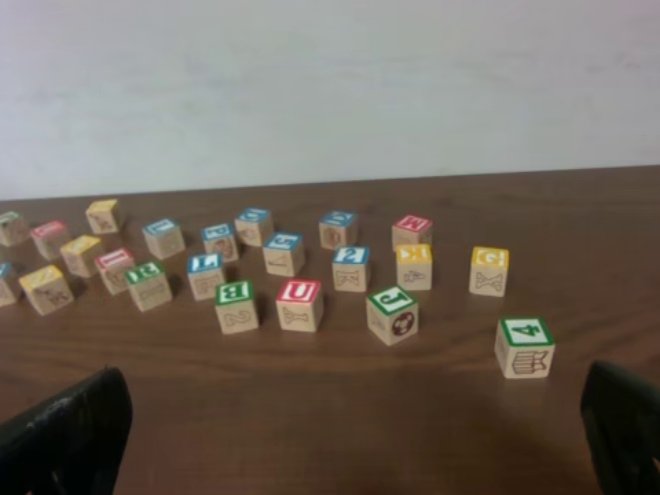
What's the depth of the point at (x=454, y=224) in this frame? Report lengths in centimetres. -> 49.5 centimetres
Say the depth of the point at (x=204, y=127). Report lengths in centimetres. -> 59.9 centimetres
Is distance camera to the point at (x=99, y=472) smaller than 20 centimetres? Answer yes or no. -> yes
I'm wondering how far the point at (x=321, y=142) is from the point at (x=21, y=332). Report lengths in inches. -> 15.4 inches
